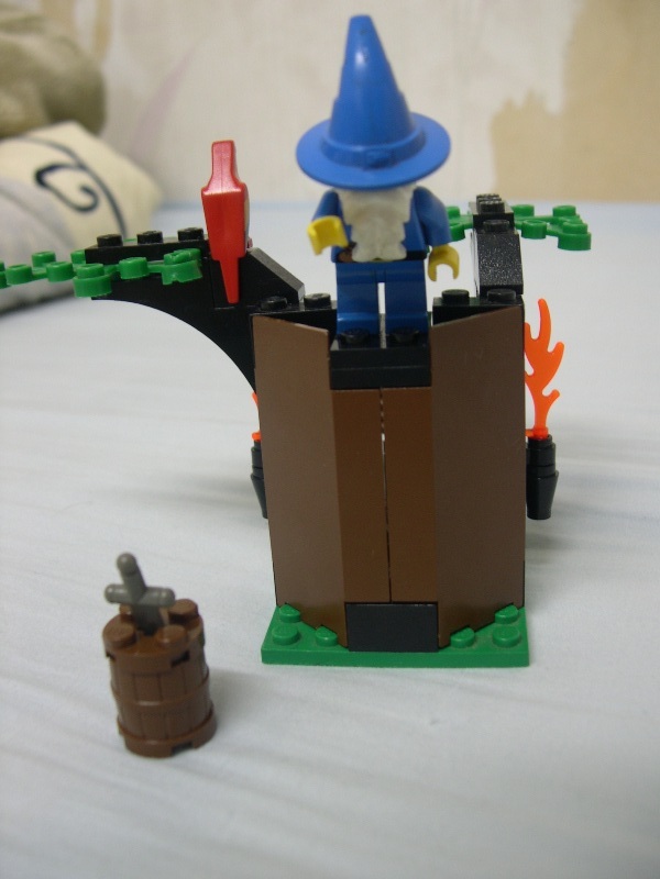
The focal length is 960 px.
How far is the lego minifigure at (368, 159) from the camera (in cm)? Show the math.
Edge pixels: (355, 16), (398, 337)
True span ~ 5.1 cm
Apparent span = sqrt((398 - 355)**2 + (337 - 16)**2) = 324 px
Depth = focal length * true span / apparent span = 960 * 5.1 / 324 = 15.1 cm
